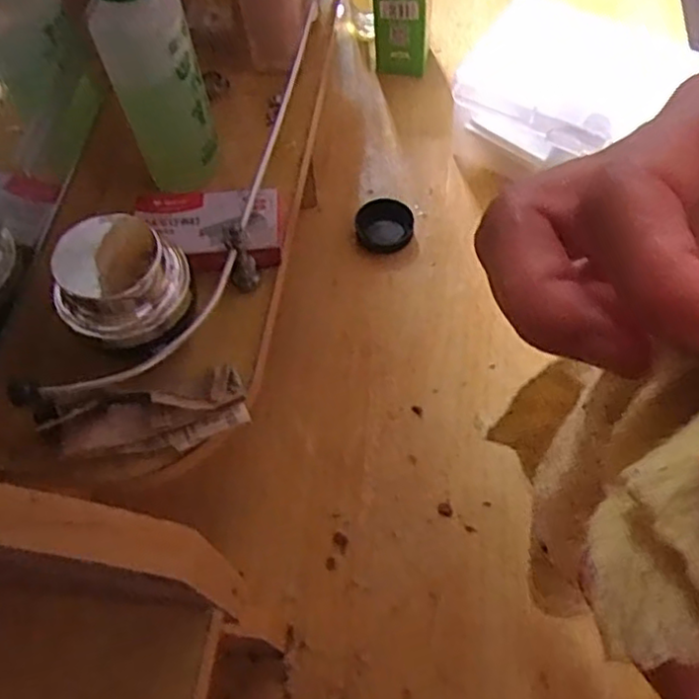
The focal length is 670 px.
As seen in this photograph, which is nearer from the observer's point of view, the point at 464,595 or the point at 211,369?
the point at 211,369

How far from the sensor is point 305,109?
0.368 metres

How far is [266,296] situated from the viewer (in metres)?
0.322

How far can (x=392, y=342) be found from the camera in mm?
421

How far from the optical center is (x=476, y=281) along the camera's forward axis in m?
0.436

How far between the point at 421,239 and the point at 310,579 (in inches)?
9.19

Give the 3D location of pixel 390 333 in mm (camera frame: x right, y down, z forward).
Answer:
(26, -10, 424)

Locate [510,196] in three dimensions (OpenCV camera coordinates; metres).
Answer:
(0.036, -0.034, 0.146)

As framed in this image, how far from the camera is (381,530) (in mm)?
365

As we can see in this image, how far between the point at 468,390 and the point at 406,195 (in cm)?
15.6

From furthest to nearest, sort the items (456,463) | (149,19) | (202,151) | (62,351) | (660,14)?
(660,14) > (456,463) > (202,151) > (62,351) > (149,19)

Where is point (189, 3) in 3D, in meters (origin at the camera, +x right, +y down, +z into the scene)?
(-0.093, -0.201, 0.392)

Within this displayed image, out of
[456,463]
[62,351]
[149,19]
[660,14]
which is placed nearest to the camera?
[149,19]

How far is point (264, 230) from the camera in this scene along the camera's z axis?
321 millimetres

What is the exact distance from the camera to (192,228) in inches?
12.77

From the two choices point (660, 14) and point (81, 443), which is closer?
point (81, 443)

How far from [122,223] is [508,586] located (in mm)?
254

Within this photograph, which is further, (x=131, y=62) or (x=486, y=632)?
(x=486, y=632)

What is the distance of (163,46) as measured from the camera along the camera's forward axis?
0.934ft

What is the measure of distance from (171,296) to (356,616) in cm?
18.6

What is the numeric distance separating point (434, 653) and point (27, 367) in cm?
23.2

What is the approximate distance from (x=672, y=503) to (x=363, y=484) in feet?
0.916

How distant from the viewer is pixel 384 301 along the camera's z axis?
0.435 meters
